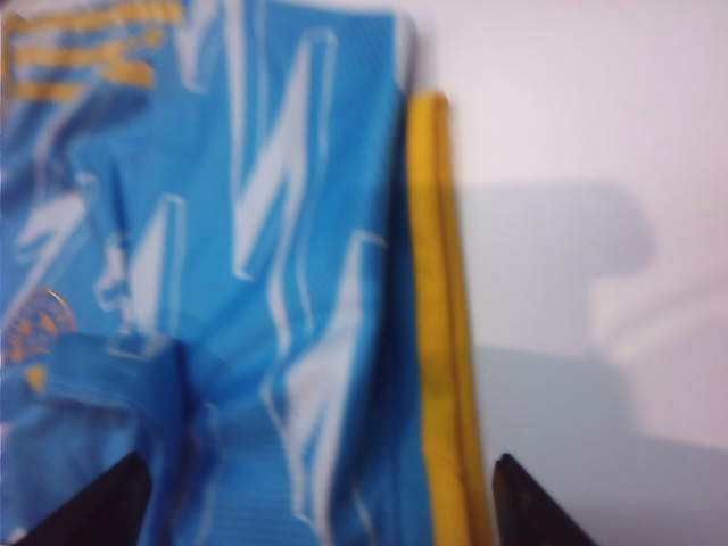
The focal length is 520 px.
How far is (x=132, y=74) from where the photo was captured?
0.812ft

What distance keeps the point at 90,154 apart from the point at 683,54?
0.252 m

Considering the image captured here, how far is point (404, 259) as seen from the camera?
15.9cm

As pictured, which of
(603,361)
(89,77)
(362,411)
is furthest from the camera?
(89,77)

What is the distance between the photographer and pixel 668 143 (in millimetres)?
124

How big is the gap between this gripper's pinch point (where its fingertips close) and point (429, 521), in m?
0.065

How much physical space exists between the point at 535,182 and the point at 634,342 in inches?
1.87

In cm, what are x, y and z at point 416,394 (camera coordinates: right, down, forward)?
(1.4, 3.6, 15.2)

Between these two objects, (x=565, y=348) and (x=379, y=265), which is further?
(x=379, y=265)

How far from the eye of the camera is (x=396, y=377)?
157 millimetres

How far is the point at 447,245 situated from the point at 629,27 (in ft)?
0.235

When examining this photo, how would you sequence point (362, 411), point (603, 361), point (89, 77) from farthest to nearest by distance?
point (89, 77) → point (362, 411) → point (603, 361)

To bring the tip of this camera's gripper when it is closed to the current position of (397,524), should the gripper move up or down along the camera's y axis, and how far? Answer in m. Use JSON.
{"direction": "down", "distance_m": 0.037}

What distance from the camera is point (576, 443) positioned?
0.126 metres

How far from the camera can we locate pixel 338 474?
15.9cm

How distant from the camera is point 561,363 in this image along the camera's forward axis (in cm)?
13.0

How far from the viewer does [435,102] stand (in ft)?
0.515

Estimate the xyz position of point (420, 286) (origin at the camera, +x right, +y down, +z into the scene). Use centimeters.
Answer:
(1.5, 0.4, 15.5)

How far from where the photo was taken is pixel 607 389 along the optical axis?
0.406 feet

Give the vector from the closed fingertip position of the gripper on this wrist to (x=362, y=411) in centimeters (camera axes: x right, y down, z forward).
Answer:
(0.6, 0.6, 6.2)

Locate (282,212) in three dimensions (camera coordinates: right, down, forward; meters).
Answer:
(-0.032, -0.021, 0.186)

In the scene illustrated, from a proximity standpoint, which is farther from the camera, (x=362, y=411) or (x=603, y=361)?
(x=362, y=411)

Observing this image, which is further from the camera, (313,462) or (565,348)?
(313,462)

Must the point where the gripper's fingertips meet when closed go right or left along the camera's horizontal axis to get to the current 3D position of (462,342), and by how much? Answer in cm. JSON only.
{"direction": "right", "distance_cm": 3.5}

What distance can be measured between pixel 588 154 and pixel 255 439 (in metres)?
0.137

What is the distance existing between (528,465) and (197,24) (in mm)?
214
